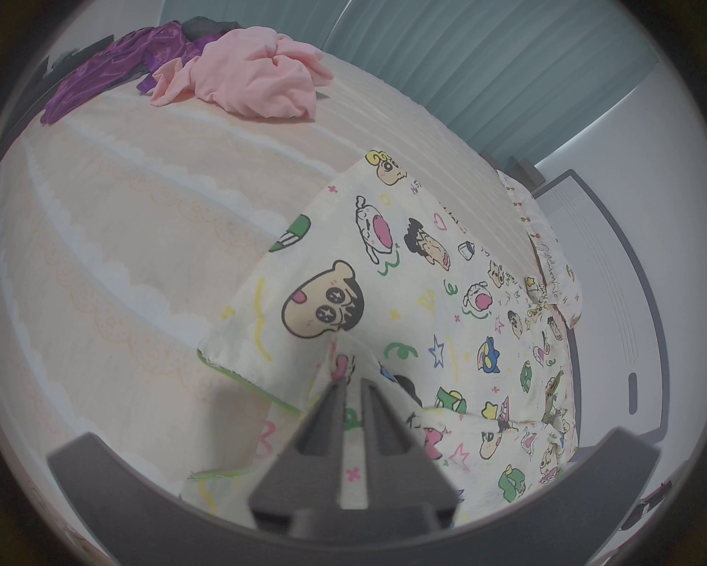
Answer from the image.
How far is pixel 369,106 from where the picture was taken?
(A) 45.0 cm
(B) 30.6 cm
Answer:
(B) 30.6 cm
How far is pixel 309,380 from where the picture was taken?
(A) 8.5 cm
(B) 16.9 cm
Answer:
(A) 8.5 cm
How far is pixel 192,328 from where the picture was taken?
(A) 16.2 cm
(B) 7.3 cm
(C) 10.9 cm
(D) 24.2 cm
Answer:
(B) 7.3 cm
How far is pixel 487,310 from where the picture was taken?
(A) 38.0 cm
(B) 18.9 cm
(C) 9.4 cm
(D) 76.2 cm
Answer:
(B) 18.9 cm
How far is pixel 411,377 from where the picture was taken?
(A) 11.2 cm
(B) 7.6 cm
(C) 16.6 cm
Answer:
(A) 11.2 cm
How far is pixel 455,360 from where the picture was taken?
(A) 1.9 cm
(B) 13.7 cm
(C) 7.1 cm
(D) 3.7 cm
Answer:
(B) 13.7 cm
